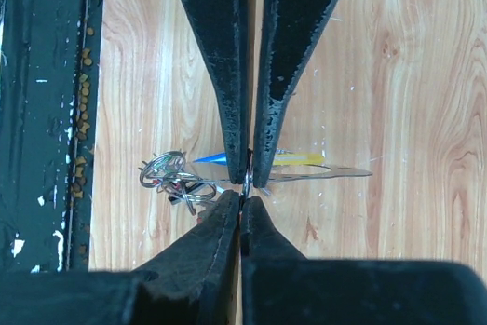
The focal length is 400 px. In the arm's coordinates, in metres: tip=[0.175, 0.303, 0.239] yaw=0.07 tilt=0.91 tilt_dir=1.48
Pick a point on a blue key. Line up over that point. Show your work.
Blue key: pixel (214, 159)
Going straight down, the gripper lands at: (206, 176)
Error right in the image: about 0.008 m
Error up in the image: about 0.015 m
Image right, in the arm's axes = (cos(yaw), sin(yaw)) = (cos(0.07), sin(0.07)) = (0.998, 0.070)
Image up, in the arm's axes = (-sin(yaw), cos(yaw)) = (-0.070, 0.998)
Move = error right * image right + error up * image up = 0.008 * (0.998, 0.070) + 0.015 * (-0.070, 0.998) = (0.007, 0.016) m
New position = tip + move = (0.175, 0.303) + (0.007, 0.016) = (0.182, 0.319) m
Distance to move = sqrt(0.007^2 + 0.016^2) = 0.017 m
Already lined up (within 0.02 m)? 0.017 < 0.02, so yes
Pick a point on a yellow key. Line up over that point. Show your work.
Yellow key: pixel (301, 157)
Going straight down, the gripper lands at: (206, 176)
Error right in the image: about 0.090 m
Error up in the image: about 0.017 m
Image right, in the arm's axes = (cos(yaw), sin(yaw)) = (cos(0.07), sin(0.07)) = (0.998, 0.070)
Image up, in the arm's axes = (-sin(yaw), cos(yaw)) = (-0.070, 0.998)
Move = error right * image right + error up * image up = 0.090 * (0.998, 0.070) + 0.017 * (-0.070, 0.998) = (0.089, 0.023) m
New position = tip + move = (0.175, 0.303) + (0.089, 0.023) = (0.264, 0.326) m
Distance to move = sqrt(0.089^2 + 0.023^2) = 0.092 m
Already lined up (within 0.02 m)? 0.092 >= 0.02, so no
